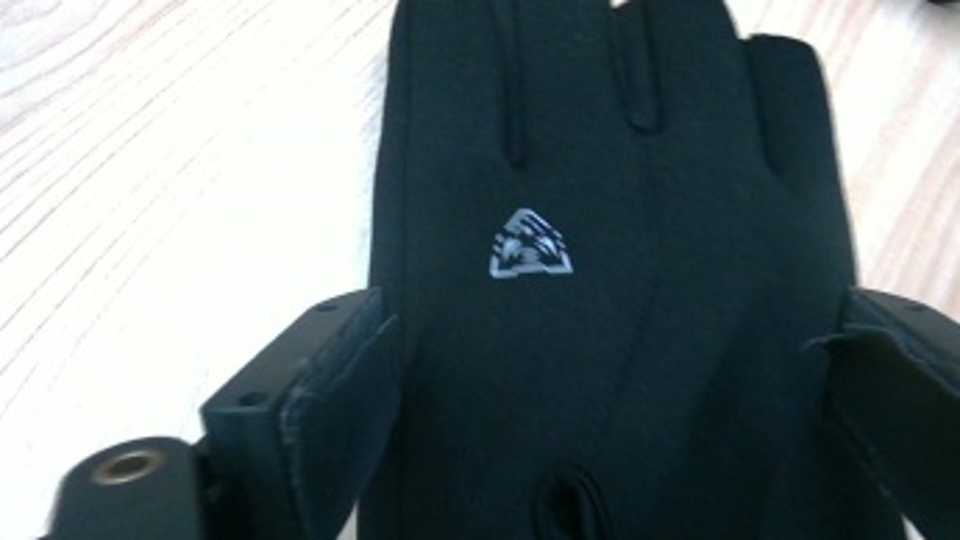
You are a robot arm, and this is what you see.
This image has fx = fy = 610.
- Planning a pinch grasp on the small silver triangular logo: how wide is it in mm? Answer in JSON.
- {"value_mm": 15}
- need distance the glove at (605, 346) to the small silver triangular logo at (532, 246)
[mm] Answer in JSON.
- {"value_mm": 28}
- Give me the depth of the glove. [mm] Answer in JSON.
- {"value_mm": 123}
- Tell me how far into the scene the small silver triangular logo sits, measured from the camera. [mm] Answer in JSON.
- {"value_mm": 132}
